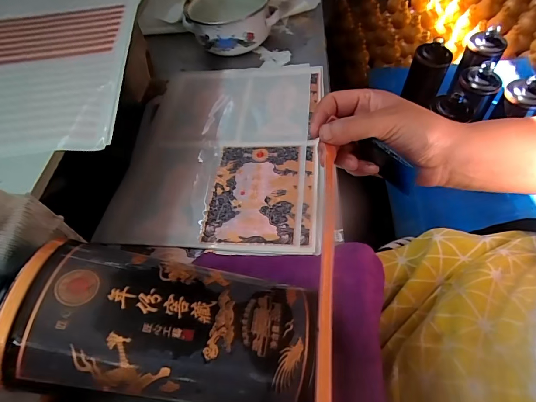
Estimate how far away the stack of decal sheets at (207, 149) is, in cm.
43.9
